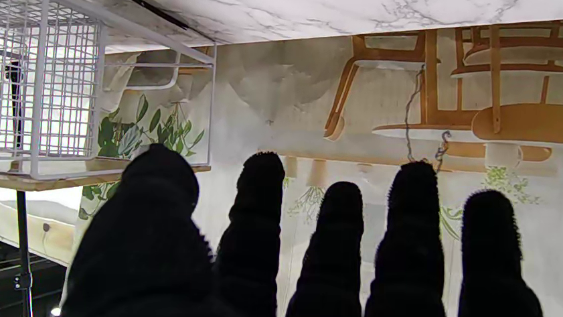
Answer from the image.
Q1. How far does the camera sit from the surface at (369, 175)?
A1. 609mm

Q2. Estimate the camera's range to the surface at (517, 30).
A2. 535mm

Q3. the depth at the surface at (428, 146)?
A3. 568mm

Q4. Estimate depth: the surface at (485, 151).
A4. 523mm

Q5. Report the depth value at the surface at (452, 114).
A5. 555mm

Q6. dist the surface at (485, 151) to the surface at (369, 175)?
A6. 182mm

